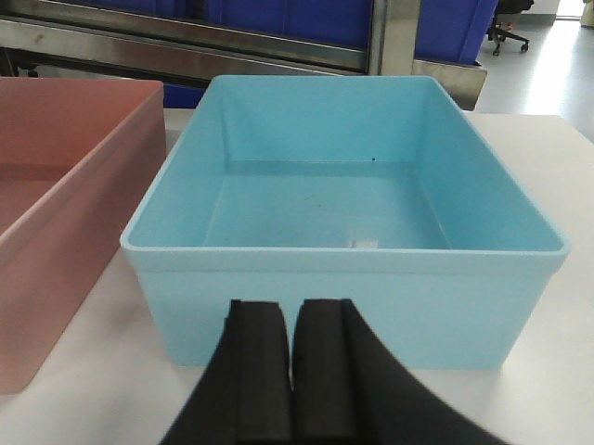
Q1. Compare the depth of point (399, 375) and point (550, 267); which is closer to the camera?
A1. Point (399, 375).

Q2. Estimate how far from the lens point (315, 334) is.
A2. 4.0 inches.

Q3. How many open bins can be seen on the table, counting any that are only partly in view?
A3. There are two open bins.

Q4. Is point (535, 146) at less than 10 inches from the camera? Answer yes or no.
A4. No.

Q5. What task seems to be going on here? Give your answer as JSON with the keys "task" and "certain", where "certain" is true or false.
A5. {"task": "possibly moving items into or out of the bins with a gripper, though it isn't holding anything clearly visible", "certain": false}

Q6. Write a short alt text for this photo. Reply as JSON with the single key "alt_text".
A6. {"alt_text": "A robot gripper's view of open plastic bins side by side on a pale tabletop"}

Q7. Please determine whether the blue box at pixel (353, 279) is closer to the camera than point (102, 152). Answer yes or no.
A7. Yes.

